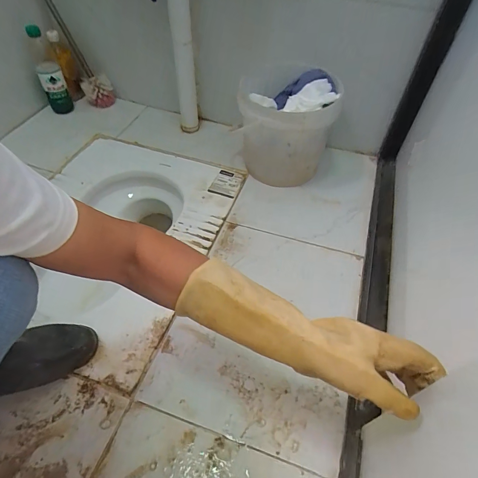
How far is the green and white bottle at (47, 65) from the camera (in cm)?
101.6
